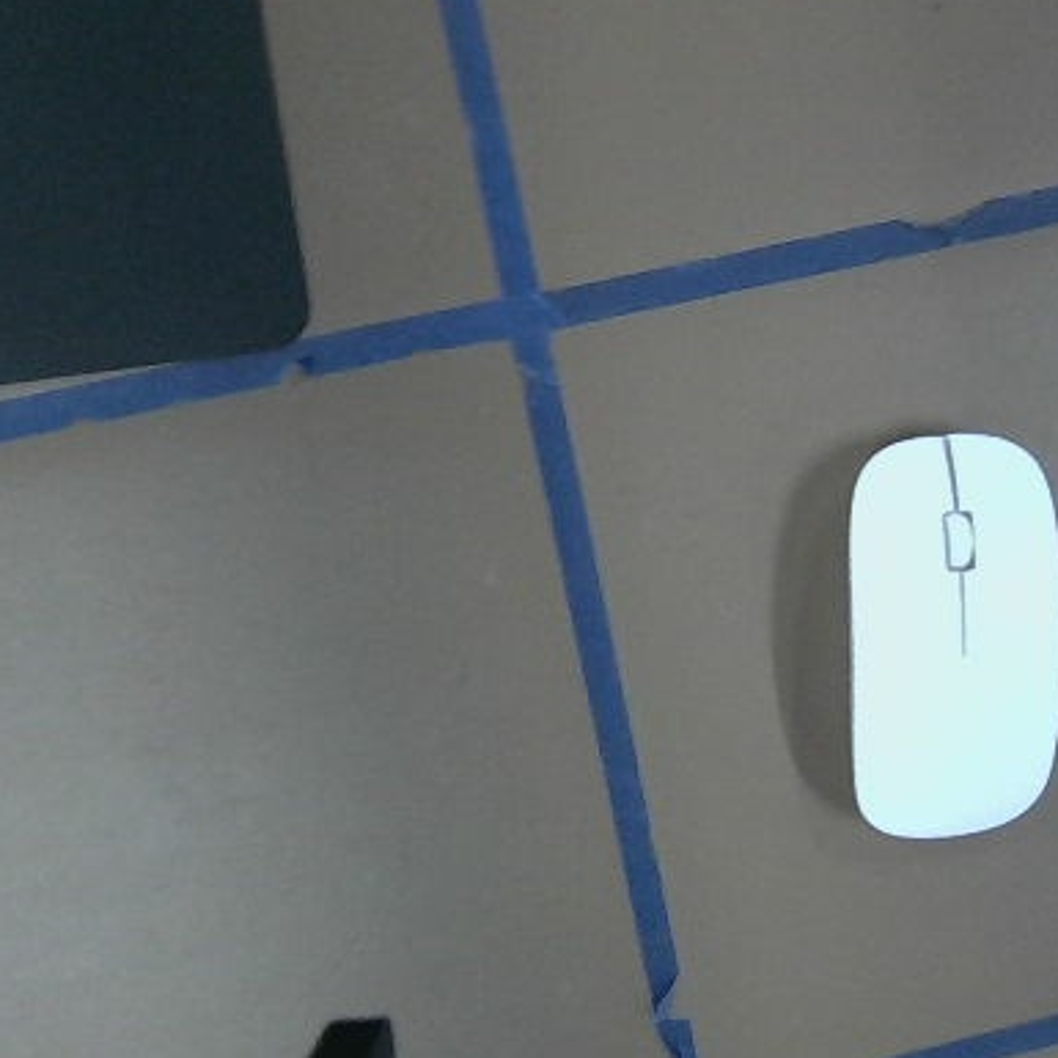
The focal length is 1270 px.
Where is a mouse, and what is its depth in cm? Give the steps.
Location: (954, 531)
Edge pixels: (956, 432), (956, 834)
Apparent span = 834 - 432 = 402 px
True span ≈ 11.2 cm
Depth = focal length × true span / apparent span = 1270 × 11.2 / 402 = 35.4 cm
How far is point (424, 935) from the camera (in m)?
0.349
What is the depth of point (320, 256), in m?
0.316
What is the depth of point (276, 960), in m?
0.345
